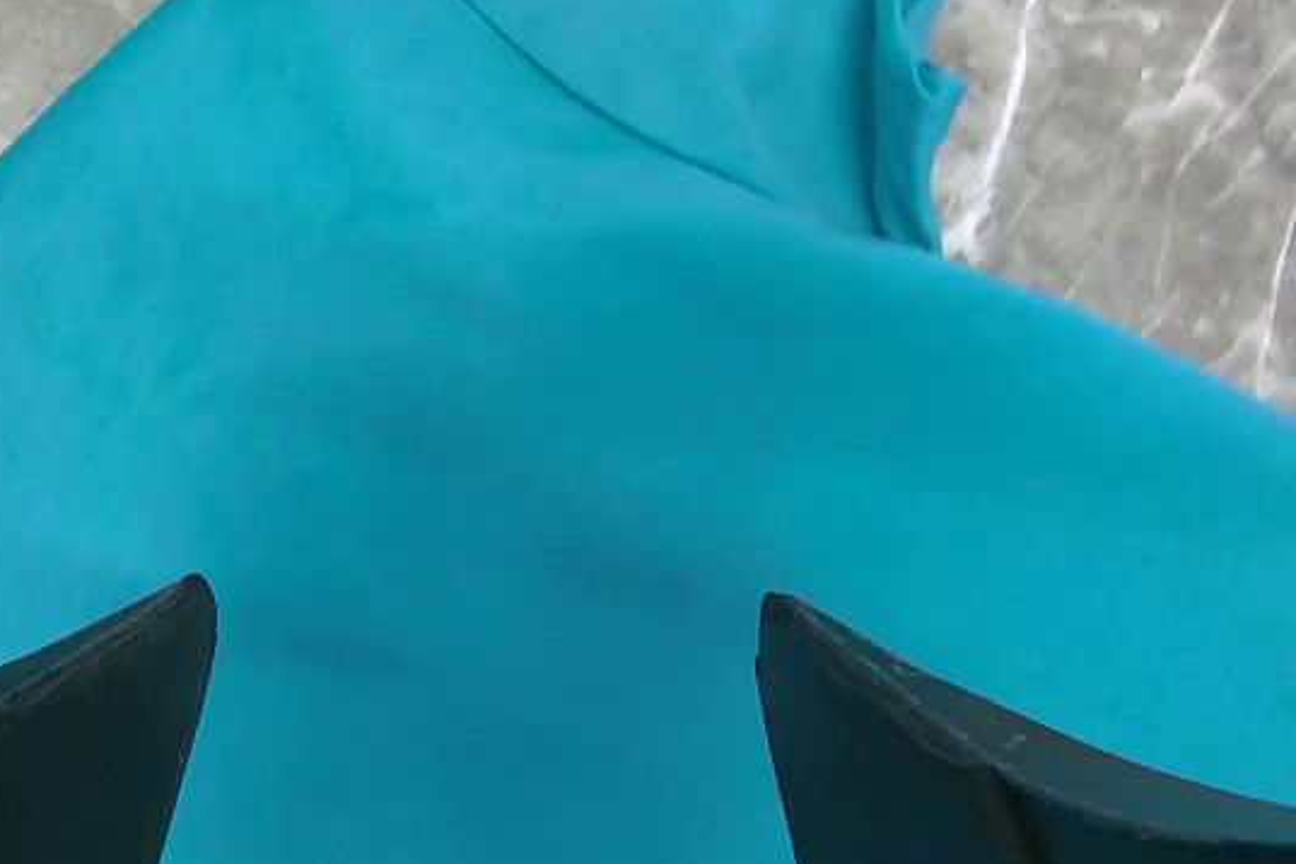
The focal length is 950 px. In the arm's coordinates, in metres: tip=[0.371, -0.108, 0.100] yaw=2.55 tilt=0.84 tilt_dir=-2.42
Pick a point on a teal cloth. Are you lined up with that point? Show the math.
Teal cloth: pixel (471, 293)
Spot straight below the gripper: (406, 547)
Gap right in the image ≈ 0.015 m
Gap up in the image ≈ 0.061 m
Image right, in the arm's axes = (cos(yaw), sin(yaw)) = (cos(2.55), sin(2.55)) = (-0.830, 0.558)
Image up, in the arm's axes = (-sin(yaw), cos(yaw)) = (-0.558, -0.830)
Move = gap right * image right + gap up * image up = 0.015 * (-0.830, 0.558) + 0.061 * (-0.558, -0.830) = (-0.046, -0.042) m
Goal = tip + move = (0.371, -0.108) + (-0.046, -0.042) = (0.325, -0.150) m
Distance to move = sqrt((-0.046)^2 + (-0.042)^2) = 0.062 m
Lined up (within 0.02 m)? 0.062 >= 0.02, so no
